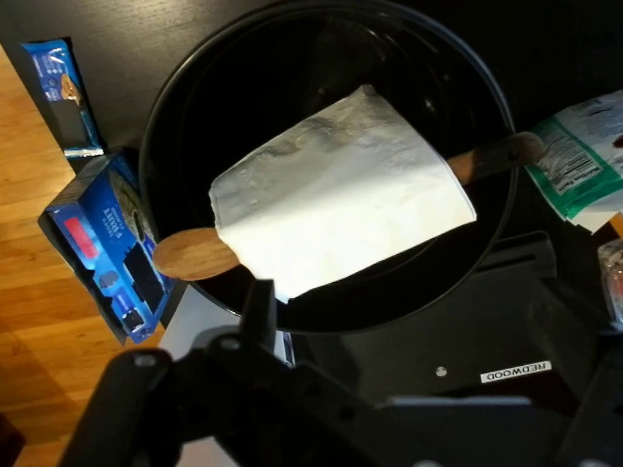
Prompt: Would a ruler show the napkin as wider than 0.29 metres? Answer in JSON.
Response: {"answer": false}

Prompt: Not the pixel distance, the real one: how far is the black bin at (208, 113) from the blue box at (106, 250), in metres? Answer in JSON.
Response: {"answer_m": 0.233}

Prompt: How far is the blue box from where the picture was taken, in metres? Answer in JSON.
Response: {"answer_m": 0.547}

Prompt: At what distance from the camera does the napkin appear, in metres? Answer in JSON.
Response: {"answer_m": 0.326}

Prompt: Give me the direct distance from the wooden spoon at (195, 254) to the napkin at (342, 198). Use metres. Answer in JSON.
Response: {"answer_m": 0.126}

